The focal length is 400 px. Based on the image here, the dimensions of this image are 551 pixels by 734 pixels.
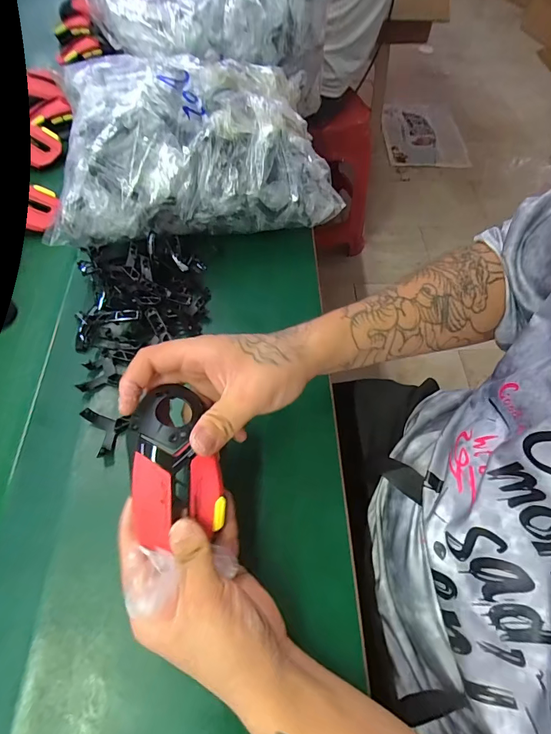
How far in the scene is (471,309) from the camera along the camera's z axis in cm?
35.2

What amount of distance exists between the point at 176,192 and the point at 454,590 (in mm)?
448

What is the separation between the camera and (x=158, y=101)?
15.61 inches

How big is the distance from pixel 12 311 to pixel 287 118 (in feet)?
1.24

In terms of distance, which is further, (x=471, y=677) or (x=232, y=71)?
(x=232, y=71)

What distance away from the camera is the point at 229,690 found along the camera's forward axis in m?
0.24

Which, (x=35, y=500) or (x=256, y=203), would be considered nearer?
(x=35, y=500)

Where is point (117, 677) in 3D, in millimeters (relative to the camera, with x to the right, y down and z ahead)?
(-115, 226, 287)

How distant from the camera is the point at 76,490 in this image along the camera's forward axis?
13.67 inches

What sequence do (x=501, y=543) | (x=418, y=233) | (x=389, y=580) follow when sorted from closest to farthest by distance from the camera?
1. (x=501, y=543)
2. (x=389, y=580)
3. (x=418, y=233)

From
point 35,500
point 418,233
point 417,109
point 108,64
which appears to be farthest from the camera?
point 417,109

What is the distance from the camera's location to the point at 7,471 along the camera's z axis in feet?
1.18

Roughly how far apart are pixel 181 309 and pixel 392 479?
280 millimetres

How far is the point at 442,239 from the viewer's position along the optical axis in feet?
5.12

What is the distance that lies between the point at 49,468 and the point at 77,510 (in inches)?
1.94

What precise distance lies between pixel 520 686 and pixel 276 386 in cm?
25.2

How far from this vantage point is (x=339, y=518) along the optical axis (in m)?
0.37

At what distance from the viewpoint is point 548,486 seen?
258mm

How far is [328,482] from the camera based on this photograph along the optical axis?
0.38 metres

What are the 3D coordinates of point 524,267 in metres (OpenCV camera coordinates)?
(0.207, -0.083, 0.327)

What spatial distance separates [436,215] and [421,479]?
1.53m

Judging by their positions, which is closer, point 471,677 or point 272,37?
point 471,677

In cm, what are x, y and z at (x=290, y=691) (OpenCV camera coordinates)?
(0.9, 19.9, 24.1)
